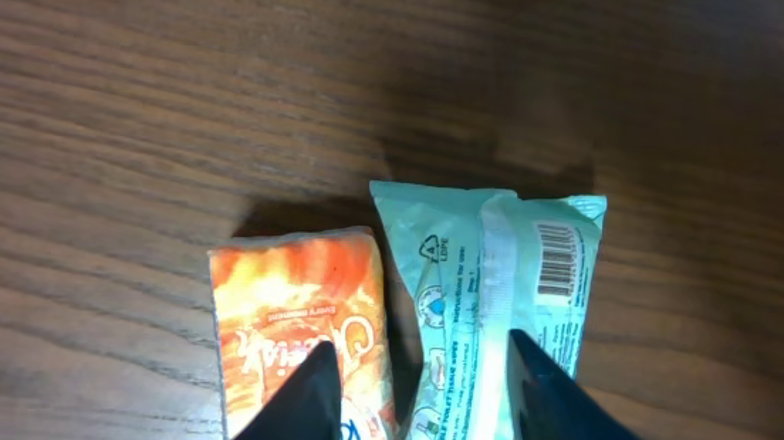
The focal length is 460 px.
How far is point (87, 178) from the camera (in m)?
0.156
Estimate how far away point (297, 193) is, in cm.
16.4
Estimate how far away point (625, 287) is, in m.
0.184
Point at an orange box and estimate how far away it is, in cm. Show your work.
Location: (296, 281)
Endpoints: (222, 357), (386, 341)
Apparent size = √((386 - 222)² + (357 - 341)²) = 165 px
Actual size ≈ 5.0 cm
Depth = focal length · actual size / apparent size = 460 · 5.0 / 165 = 13.9 cm
